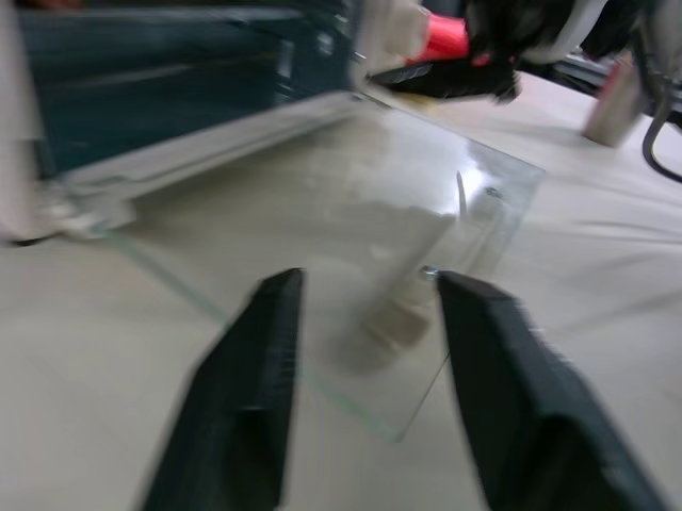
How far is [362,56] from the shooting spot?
0.339m

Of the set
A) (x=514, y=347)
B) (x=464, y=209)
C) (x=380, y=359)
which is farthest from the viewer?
(x=464, y=209)

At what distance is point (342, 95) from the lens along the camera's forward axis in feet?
1.106

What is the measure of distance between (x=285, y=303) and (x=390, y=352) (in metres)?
0.108

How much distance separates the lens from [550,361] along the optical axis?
66 millimetres

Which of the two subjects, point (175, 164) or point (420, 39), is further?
point (420, 39)

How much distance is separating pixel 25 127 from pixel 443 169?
266 mm

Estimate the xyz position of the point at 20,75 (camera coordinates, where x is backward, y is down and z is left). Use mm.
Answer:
(-144, -63, 111)

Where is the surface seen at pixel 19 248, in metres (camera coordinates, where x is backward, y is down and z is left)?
(-0.192, -0.004, 0.149)

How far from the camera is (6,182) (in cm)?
16.5

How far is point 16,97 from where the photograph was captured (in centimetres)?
14.6

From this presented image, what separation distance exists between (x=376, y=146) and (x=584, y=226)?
0.554 ft

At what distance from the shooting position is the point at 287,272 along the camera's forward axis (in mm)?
100

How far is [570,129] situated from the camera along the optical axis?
49.1 cm

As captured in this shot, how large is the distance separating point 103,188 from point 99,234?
21mm

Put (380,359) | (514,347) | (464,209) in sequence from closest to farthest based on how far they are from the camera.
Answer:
(514,347) < (380,359) < (464,209)

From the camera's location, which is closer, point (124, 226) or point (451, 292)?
point (451, 292)

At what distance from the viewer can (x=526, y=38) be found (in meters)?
0.212

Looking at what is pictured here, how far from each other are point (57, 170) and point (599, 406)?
0.205m

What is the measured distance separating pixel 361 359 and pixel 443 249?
0.341 feet

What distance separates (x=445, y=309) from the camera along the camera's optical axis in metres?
0.095

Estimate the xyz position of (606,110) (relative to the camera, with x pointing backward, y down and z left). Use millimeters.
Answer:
(-466, -165, -298)
